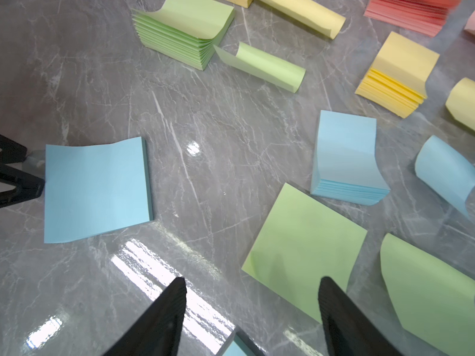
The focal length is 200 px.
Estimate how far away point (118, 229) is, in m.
0.182
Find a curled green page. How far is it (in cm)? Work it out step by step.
Pixel: (430, 293)
Endpoints: (417, 336), (457, 270)
Size in pixels = sqrt((457 - 417)^2 + (336 - 270)^2) = 77 px
Real size: about 5.9 cm
Distance = focal length * real size / size in pixels = 200 * 5.9 / 77 = 15.3 cm
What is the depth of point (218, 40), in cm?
21.9
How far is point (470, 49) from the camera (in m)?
0.209
